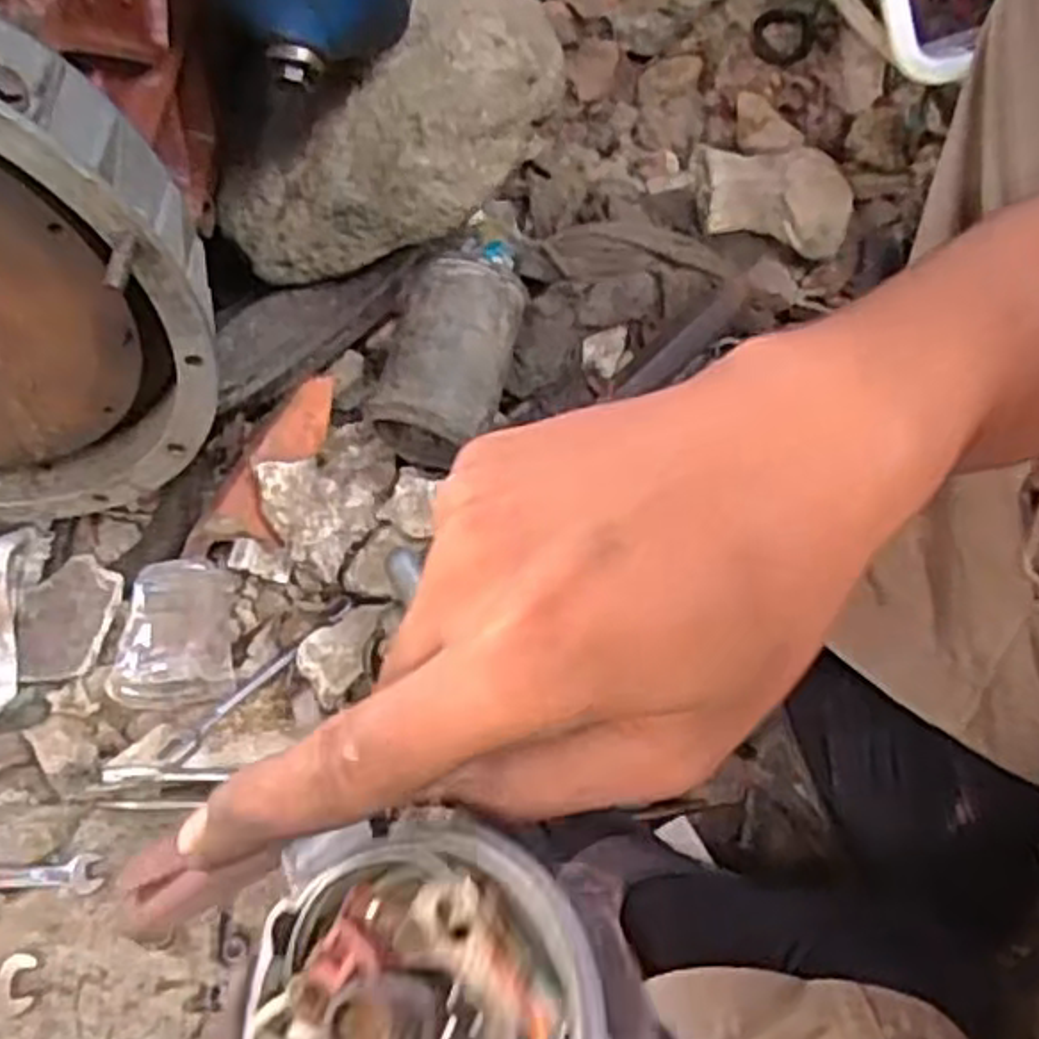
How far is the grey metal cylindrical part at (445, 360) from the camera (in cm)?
71.7
